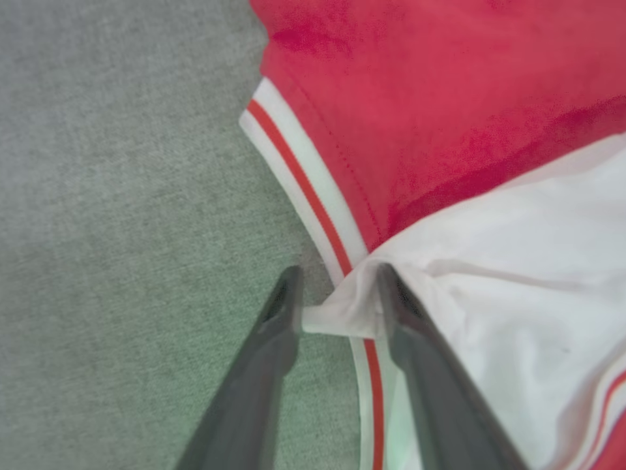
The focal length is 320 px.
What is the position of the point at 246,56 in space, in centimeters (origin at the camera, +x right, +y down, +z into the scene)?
(-2.4, -6.4, 11.4)

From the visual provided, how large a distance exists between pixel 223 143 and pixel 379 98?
0.059 m

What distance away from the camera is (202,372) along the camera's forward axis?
13.1 centimetres

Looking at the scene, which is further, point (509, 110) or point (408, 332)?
point (509, 110)

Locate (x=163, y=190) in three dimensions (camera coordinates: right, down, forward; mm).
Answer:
(-55, -16, 122)

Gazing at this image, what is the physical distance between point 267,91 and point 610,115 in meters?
0.126

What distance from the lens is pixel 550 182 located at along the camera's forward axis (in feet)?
0.340

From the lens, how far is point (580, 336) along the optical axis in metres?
0.104

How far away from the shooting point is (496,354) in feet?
0.350

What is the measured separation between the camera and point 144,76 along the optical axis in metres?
0.118

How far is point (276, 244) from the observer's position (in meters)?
0.122

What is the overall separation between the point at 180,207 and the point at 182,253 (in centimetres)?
1.8

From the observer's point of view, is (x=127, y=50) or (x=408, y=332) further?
(x=127, y=50)

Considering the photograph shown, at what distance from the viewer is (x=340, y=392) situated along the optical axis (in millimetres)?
128

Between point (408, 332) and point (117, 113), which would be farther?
point (117, 113)

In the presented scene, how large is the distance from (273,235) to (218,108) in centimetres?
5.0

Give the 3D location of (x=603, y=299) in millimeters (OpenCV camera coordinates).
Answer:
(103, 23, 103)

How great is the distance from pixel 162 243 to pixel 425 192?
0.100 m

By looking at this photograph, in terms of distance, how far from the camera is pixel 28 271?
0.423ft

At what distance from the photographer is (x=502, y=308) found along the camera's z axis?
10.6cm

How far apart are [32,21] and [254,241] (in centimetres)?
11.7
